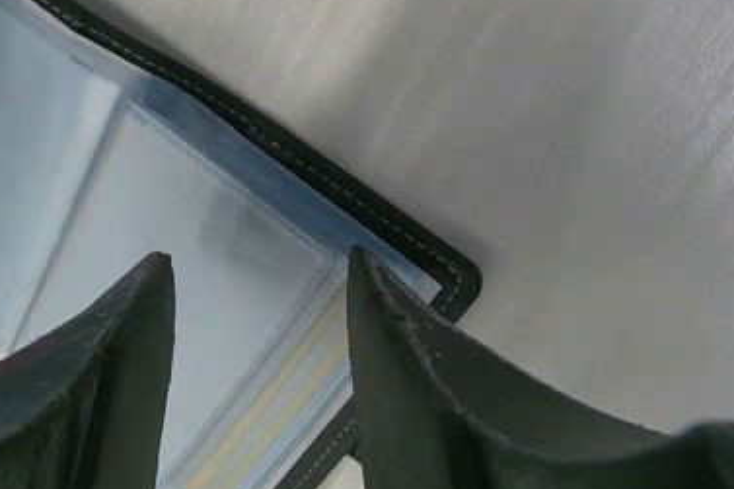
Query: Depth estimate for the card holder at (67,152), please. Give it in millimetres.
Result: 174 mm
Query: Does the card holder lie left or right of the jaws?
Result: left
